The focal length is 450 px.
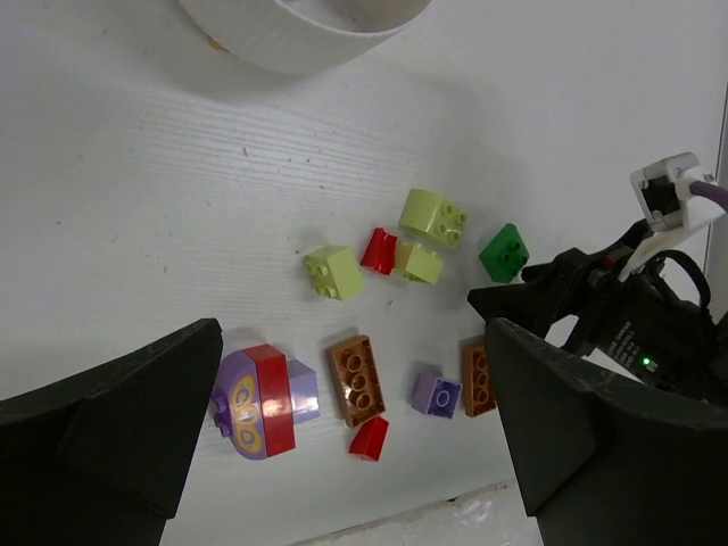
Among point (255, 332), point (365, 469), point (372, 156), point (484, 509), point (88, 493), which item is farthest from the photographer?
point (484, 509)

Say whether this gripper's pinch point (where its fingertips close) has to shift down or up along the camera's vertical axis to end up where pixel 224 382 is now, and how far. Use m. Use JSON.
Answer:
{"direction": "down", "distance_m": 0.046}

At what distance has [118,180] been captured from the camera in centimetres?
24.6

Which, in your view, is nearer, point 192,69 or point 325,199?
point 192,69

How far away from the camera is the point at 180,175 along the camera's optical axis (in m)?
0.26

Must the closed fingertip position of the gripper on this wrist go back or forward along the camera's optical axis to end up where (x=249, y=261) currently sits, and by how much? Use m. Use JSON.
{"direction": "forward", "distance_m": 0.140}

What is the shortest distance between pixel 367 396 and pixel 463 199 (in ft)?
0.60

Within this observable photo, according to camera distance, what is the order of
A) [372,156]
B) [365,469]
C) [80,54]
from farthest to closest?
1. [365,469]
2. [372,156]
3. [80,54]

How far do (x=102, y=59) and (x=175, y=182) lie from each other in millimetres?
72

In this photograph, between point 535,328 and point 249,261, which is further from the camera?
point 535,328

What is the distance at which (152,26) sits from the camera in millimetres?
247

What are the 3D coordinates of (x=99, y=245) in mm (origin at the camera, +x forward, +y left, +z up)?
(244, 148, 19)

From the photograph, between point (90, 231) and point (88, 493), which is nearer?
point (88, 493)

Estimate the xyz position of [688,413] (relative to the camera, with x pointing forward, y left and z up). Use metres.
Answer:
(0.067, -0.049, -0.020)

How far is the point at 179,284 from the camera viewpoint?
26.8 centimetres

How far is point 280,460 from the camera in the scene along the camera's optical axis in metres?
0.32

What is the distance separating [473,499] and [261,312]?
0.934ft

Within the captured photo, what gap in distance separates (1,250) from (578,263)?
32.1 cm

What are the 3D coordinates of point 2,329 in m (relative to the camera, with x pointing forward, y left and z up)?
(0.225, 0.186, -0.025)

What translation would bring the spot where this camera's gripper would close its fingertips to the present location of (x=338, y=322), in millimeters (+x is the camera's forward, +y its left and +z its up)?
(180, 15, -16)

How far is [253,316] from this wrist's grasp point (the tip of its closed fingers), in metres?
0.16

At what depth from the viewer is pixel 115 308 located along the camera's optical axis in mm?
251

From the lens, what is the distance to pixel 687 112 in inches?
22.63

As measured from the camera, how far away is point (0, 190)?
21.9cm

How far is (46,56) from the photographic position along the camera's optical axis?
22.3 centimetres

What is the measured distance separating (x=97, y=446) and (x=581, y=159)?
0.50m

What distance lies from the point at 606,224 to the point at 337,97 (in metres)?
0.35
